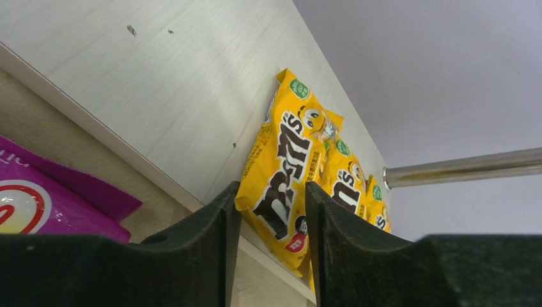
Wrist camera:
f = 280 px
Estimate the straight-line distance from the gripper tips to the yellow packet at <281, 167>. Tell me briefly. My estimate: 1.1 cm.
